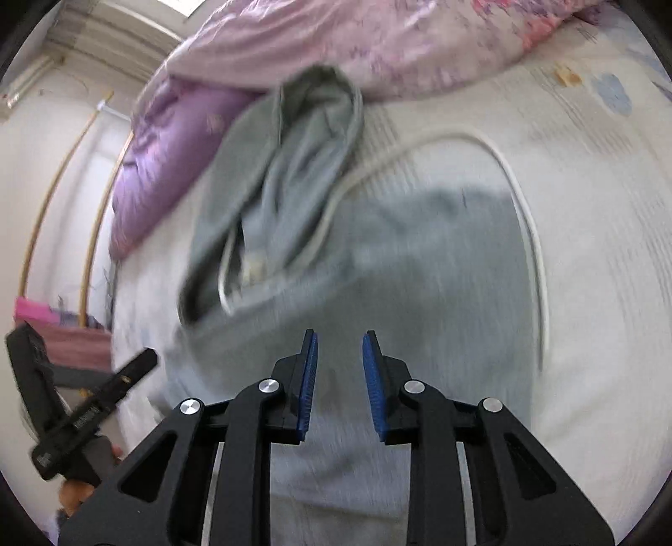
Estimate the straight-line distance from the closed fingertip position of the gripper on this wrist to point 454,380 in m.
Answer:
0.077

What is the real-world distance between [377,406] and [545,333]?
0.467 ft

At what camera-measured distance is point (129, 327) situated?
19.28 inches

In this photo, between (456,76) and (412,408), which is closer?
(412,408)

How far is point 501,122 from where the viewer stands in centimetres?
16.8

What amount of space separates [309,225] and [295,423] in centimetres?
17.4

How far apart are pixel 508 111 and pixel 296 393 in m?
0.271

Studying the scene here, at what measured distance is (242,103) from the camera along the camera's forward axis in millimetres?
336

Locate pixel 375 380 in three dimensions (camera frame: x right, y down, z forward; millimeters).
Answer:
(14, 37, 84)

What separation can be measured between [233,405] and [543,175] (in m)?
0.242

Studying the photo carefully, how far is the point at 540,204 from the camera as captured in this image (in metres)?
0.146

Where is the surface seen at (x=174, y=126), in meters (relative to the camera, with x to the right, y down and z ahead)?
(-0.338, -0.310, 0.399)

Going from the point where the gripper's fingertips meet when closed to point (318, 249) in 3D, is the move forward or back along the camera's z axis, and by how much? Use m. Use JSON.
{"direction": "forward", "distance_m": 0.076}

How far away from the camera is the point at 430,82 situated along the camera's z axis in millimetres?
199

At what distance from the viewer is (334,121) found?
22.7 cm

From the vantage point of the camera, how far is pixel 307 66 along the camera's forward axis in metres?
0.251

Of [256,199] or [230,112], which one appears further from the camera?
[230,112]

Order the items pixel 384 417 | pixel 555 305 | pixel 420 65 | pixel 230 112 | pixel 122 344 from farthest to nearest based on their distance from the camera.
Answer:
1. pixel 122 344
2. pixel 230 112
3. pixel 420 65
4. pixel 555 305
5. pixel 384 417

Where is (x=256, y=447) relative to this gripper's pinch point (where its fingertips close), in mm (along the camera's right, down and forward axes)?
(-20, 6, -79)

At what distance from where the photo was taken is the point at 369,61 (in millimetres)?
207

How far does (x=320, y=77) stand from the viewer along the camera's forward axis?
0.243 m

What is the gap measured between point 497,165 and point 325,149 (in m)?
0.158

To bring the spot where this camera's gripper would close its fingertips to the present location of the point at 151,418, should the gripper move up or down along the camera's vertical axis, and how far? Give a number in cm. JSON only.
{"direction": "down", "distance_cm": 25.2}

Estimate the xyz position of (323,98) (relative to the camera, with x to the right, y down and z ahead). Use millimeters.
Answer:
(-14, -197, 243)

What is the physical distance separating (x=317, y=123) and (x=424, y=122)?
0.107 metres

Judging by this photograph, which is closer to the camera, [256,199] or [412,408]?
[412,408]

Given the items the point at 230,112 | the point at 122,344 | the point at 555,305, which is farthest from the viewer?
the point at 122,344
